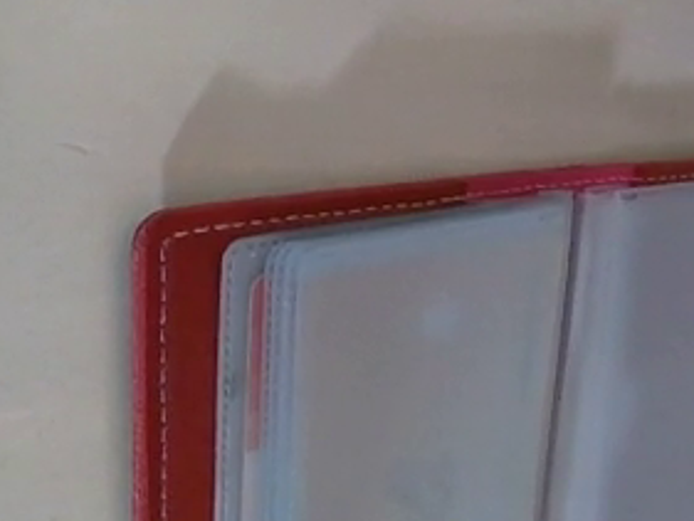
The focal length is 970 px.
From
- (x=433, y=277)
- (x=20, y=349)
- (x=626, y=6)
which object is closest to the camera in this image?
(x=20, y=349)

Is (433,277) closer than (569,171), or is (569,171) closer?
(433,277)

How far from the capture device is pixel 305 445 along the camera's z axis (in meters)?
0.148

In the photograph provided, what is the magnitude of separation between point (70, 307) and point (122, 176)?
0.019 m

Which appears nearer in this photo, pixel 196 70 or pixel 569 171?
pixel 196 70

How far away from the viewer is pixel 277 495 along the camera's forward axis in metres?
0.150

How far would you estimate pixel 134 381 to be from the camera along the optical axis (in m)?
0.138

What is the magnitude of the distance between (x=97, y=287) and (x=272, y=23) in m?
0.044

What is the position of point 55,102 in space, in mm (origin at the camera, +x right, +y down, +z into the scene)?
(-37, -20, 121)

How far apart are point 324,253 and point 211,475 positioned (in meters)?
0.037

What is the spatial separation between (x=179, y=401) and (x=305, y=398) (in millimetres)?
19

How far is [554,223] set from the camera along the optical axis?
163mm

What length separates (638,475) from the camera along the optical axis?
0.678ft

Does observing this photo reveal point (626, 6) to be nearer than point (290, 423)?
No

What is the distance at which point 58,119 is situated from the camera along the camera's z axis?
0.122 meters

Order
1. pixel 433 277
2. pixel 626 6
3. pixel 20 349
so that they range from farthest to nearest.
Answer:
pixel 626 6 → pixel 433 277 → pixel 20 349

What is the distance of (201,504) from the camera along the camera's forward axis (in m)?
0.146

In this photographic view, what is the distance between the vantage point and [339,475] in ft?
0.499

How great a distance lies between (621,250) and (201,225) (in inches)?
3.49

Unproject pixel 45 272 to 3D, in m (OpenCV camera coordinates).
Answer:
(-0.039, 0.002, 0.127)

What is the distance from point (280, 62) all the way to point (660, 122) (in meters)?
0.088

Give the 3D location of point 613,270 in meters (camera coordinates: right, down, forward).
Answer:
(0.051, 0.002, 0.185)

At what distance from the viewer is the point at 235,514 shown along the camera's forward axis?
149mm
